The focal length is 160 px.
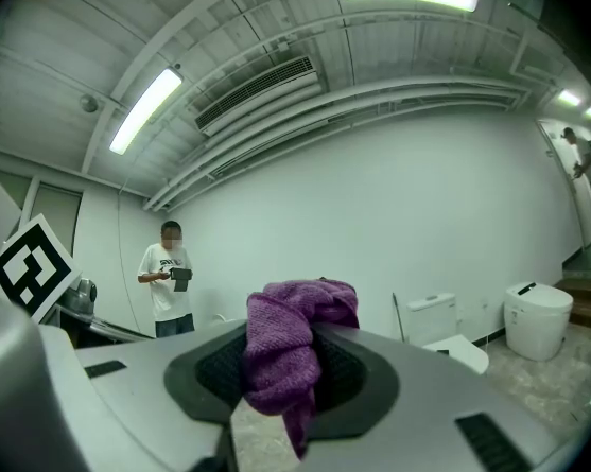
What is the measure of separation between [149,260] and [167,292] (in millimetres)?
327

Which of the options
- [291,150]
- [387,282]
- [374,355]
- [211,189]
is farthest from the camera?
[211,189]

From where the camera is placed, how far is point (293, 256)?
1670mm

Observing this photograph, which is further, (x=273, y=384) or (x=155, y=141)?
(x=155, y=141)

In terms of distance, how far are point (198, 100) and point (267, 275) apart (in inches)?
82.26

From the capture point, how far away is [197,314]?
198.3 cm

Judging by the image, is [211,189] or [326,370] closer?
[326,370]

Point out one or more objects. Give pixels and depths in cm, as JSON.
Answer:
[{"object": "purple cloth", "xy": [298, 309], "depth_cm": 9.1}]

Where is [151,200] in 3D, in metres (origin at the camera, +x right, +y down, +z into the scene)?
(-2.413, -0.618, 2.076)

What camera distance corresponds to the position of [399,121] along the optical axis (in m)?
1.479

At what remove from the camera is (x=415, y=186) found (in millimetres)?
1364

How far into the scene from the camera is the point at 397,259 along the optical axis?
4.390 ft

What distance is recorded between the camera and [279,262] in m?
1.708

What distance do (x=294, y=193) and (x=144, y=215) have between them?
271.2 cm

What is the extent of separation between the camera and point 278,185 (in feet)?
6.098

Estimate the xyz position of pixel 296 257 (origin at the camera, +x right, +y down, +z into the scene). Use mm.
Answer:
(13, 221, 1657)

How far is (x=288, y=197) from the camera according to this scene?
1794mm

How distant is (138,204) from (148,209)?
0.665ft
